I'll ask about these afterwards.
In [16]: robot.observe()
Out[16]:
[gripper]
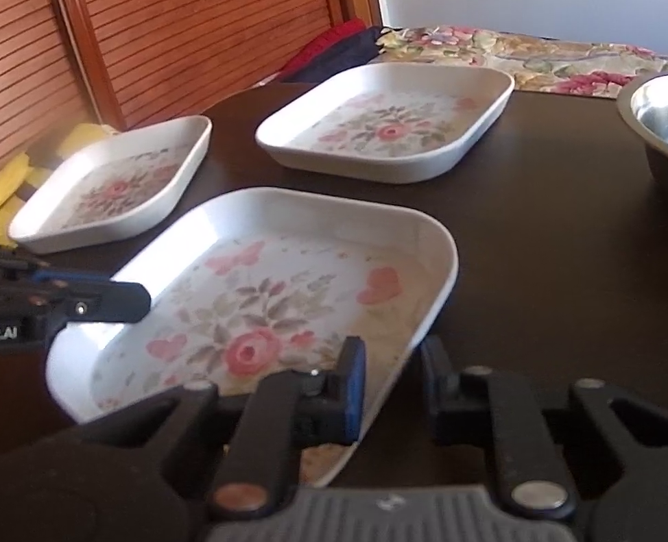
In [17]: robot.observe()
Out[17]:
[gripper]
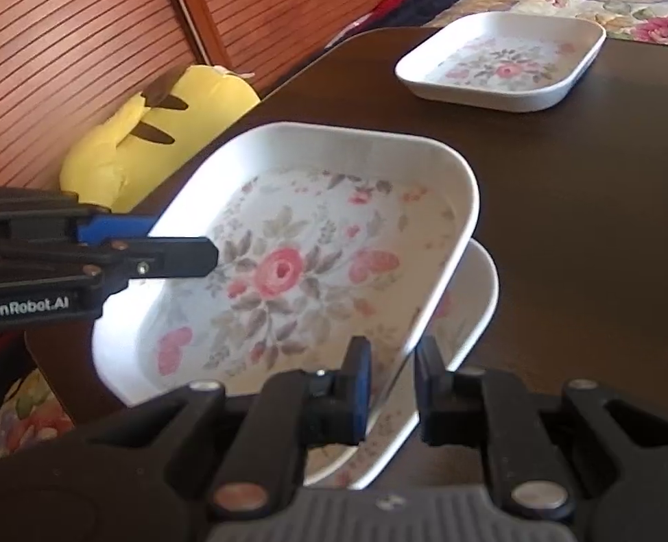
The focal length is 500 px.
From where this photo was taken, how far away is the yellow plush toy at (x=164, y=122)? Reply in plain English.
The photo places the yellow plush toy at (x=164, y=122) at a depth of 29.4 inches.

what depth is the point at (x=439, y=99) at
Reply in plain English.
The camera is separated from the point at (x=439, y=99) by 13.9 inches.

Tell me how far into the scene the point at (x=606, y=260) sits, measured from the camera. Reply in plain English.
In camera coordinates, the point at (x=606, y=260) has a depth of 8.3 inches.

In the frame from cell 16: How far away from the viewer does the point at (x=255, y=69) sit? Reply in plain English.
The point at (x=255, y=69) sits 41.9 inches from the camera.

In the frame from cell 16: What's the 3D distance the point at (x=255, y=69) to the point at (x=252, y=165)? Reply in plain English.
The distance of the point at (x=255, y=69) from the point at (x=252, y=165) is about 32.7 inches.

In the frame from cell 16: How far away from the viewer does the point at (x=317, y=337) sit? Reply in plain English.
The range from the camera to the point at (x=317, y=337) is 6.8 inches.

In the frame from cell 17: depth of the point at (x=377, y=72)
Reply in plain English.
The point at (x=377, y=72) is at a depth of 16.9 inches.

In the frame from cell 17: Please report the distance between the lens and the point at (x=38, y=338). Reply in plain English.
The point at (x=38, y=338) is at a depth of 12.4 inches.

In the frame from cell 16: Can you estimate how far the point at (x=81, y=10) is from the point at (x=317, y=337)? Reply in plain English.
The direct distance between the point at (x=317, y=337) and the point at (x=81, y=10) works out to 32.2 inches.

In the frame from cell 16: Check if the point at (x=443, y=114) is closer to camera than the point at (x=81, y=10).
yes

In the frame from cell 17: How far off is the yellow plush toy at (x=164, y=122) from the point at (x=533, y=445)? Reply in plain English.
Straight-line distance, the point at (x=533, y=445) to the yellow plush toy at (x=164, y=122): 30.9 inches.

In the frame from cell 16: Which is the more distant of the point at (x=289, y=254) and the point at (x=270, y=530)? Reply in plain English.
Of the point at (x=289, y=254) and the point at (x=270, y=530), the camera is farther from the point at (x=289, y=254).

